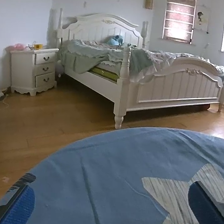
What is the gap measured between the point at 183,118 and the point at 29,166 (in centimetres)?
174.7

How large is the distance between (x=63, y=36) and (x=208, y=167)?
10.581 feet

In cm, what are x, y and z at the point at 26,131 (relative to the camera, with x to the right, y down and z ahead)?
(-71.4, 15.5, 149.1)

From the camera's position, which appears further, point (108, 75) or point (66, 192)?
point (108, 75)

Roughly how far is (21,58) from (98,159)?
2350 mm

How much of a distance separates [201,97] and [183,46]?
6.917ft

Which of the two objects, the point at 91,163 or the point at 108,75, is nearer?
the point at 91,163

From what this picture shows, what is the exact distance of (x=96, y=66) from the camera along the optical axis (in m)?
2.05

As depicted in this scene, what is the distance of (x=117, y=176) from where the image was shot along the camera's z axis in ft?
0.88

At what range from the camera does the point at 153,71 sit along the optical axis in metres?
1.61

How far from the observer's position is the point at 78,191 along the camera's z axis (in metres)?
0.23

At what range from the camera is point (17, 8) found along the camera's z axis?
2144mm

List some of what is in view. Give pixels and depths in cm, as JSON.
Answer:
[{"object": "blue star cloth", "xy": [115, 173], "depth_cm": 27.2}]

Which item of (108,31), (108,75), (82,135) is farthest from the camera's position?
(108,31)

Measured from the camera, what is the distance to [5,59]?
220.1 centimetres

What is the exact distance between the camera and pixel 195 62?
6.371 feet

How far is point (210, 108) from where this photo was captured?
274.5 centimetres

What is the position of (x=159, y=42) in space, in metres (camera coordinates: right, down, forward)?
(1.061, -1.576, 4.016)
